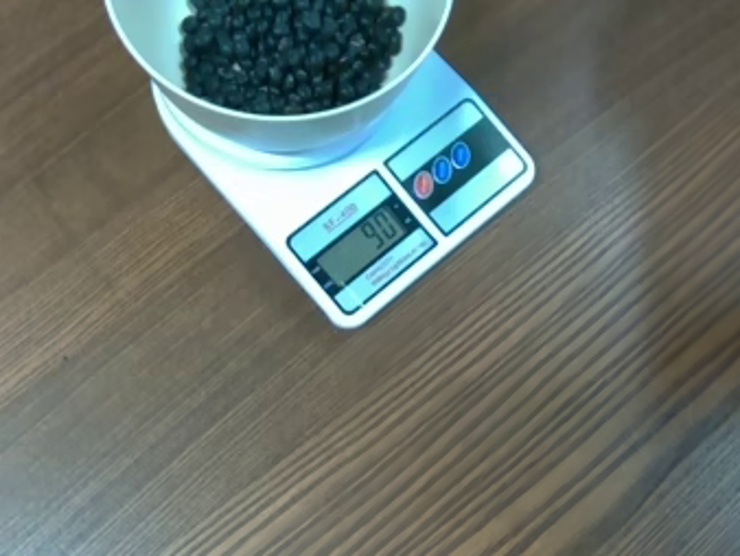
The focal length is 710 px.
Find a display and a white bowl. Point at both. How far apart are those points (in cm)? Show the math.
Display: at (377, 233), depth ≈ 39.5 cm
White bowl: at (158, 1), depth ≈ 37.5 cm
Difference in the image plane ≈ 16.8 cm
Depth difference = 39.5 − 37.5 = 2.0 cm
Straight-line distance = √(difference in the image plane² + depth difference²) = √(16.8² + 2.0²) = 16.9 cm
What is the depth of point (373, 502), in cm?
38.4
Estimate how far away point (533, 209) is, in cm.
42.3
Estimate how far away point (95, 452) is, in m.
0.383
